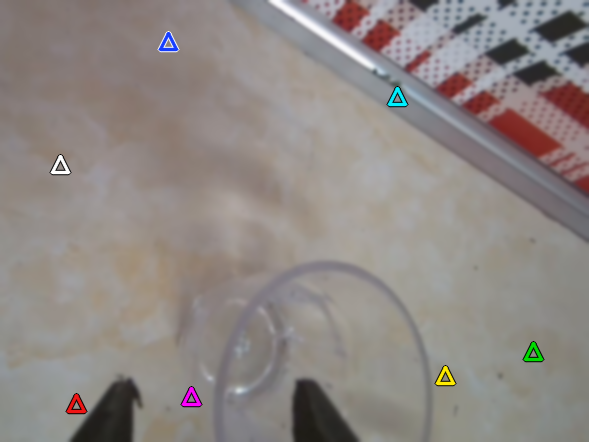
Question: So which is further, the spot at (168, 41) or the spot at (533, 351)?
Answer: The spot at (533, 351) sits farther back.

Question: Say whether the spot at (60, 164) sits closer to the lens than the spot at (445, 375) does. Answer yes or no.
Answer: Yes

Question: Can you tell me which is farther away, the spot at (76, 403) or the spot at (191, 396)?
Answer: That's the spot at (191, 396).

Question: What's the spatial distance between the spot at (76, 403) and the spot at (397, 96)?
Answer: I'd say 29.2cm.

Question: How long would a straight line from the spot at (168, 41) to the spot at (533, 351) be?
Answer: roughly 34.0cm

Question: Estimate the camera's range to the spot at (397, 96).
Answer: The camera is 30.9cm from the spot at (397, 96).

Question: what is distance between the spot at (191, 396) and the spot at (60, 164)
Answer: 13.4cm or so.

